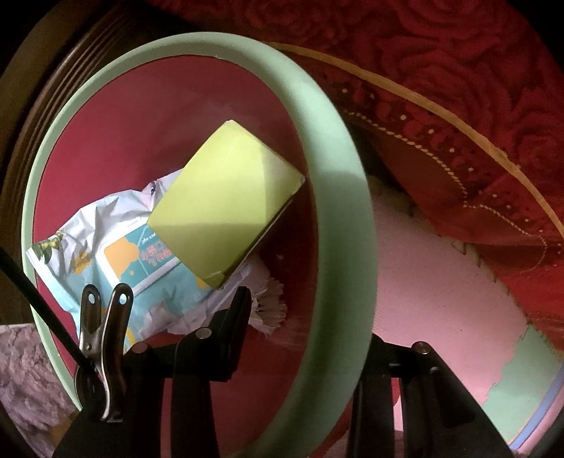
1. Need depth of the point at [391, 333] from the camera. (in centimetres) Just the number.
27.7
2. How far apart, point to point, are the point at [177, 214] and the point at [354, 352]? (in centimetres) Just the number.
9.0
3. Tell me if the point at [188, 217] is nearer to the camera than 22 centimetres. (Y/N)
Y
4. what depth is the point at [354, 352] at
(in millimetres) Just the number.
42
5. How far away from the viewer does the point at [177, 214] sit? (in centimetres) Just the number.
9.1
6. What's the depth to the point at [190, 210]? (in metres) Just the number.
0.091
